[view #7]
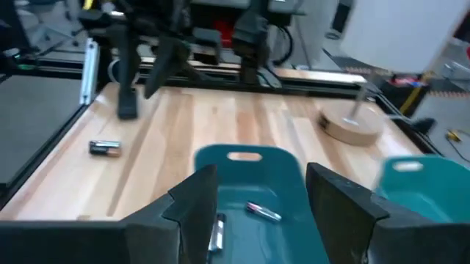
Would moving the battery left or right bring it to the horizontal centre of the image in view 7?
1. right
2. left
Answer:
1
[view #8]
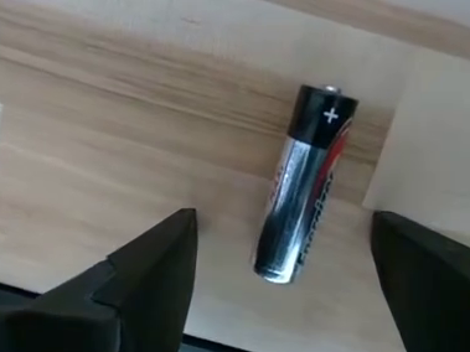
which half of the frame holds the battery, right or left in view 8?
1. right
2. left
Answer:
1
